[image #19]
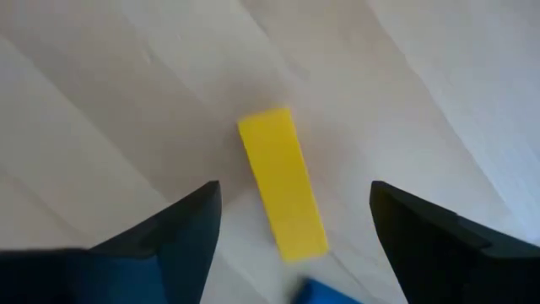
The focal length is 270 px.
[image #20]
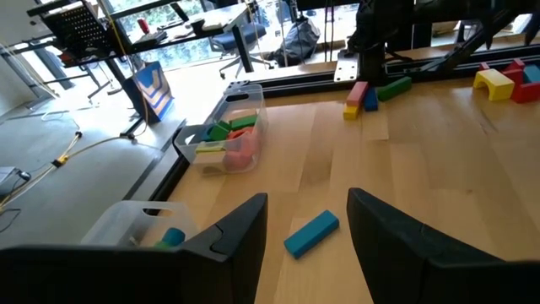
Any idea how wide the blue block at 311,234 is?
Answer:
2.9 centimetres.
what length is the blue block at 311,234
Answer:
7.9 centimetres.
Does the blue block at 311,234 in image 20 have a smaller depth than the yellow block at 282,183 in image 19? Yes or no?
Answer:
No.
